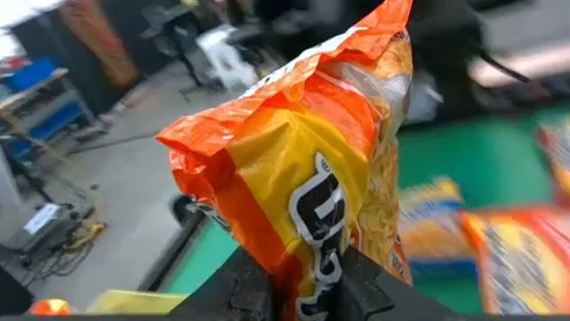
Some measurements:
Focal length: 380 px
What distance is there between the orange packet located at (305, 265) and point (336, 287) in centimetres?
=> 0.7 cm
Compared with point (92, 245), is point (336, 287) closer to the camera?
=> yes
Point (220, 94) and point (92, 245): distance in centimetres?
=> 226.4 cm
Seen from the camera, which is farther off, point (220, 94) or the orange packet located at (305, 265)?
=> point (220, 94)
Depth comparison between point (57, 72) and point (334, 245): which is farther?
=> point (57, 72)
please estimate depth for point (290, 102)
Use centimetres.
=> 8.7 cm
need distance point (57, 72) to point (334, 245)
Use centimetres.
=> 517.8 cm
